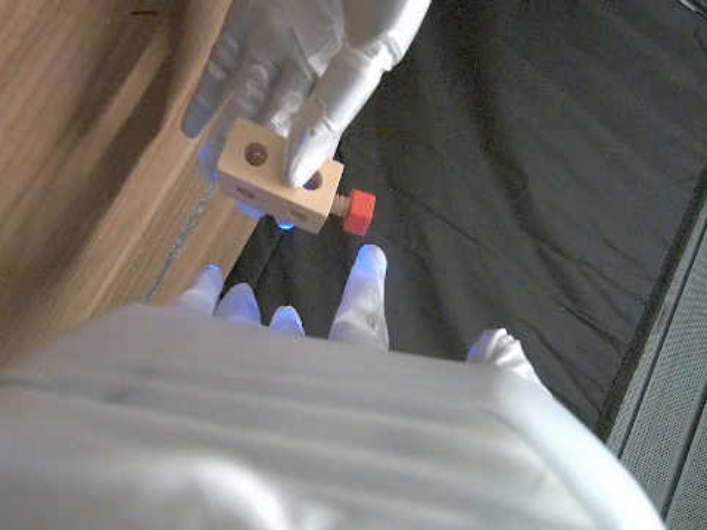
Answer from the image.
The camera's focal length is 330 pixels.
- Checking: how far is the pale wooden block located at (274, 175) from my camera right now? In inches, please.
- About 7.1 inches
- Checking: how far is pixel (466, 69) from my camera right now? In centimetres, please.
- About 76.0 centimetres
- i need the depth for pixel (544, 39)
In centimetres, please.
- About 79.9 centimetres
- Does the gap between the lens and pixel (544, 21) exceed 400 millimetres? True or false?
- True
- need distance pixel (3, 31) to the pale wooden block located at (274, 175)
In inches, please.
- About 4.9 inches
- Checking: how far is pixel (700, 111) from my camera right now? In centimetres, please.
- About 84.4 centimetres
